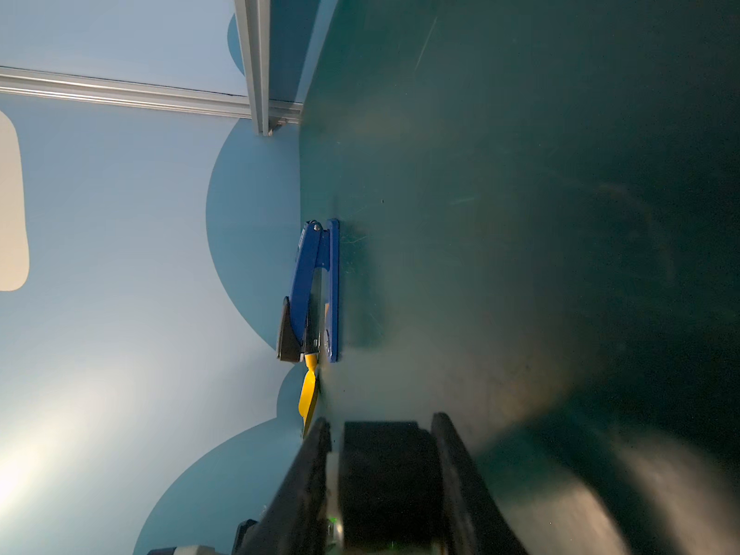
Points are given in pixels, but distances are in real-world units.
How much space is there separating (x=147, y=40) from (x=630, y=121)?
0.650 meters

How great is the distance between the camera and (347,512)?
0.070 m

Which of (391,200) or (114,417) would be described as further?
(114,417)

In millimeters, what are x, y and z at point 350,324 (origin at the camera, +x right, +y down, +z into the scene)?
(-18, 40, 294)

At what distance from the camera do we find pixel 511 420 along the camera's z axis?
9.9 cm

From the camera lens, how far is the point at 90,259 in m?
0.629

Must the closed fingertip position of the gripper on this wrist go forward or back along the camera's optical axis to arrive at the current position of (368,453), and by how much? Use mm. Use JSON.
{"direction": "back", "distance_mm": 22}

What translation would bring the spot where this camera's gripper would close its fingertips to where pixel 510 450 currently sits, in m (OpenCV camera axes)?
(0.044, 0.007, 0.003)

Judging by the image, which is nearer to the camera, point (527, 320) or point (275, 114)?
point (527, 320)

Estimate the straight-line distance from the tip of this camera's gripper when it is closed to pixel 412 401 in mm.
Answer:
77

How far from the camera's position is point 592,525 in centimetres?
7.6

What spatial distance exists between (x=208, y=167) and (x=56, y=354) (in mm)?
460

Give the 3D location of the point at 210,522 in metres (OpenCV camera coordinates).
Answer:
(-0.382, 0.547, 0.794)

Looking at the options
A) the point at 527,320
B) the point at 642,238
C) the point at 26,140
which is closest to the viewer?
the point at 642,238

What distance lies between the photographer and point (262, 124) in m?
0.603

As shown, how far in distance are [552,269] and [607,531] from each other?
0.183 feet

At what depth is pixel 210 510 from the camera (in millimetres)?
793

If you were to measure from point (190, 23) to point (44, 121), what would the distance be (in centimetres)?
37.9

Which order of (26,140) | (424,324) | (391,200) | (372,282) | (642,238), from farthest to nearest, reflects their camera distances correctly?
(26,140), (372,282), (391,200), (424,324), (642,238)

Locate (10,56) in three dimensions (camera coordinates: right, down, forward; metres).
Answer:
(-0.598, -0.344, 0.500)

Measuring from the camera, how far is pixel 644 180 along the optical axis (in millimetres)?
59

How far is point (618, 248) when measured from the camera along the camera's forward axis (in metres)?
0.065

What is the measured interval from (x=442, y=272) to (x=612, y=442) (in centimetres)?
7.5

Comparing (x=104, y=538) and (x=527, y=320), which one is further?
(x=104, y=538)

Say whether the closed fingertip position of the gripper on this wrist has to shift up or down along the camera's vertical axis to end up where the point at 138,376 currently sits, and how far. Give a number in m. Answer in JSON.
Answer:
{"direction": "down", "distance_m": 0.153}

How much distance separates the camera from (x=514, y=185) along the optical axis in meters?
0.090

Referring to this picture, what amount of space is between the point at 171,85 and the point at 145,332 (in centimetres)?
47.9
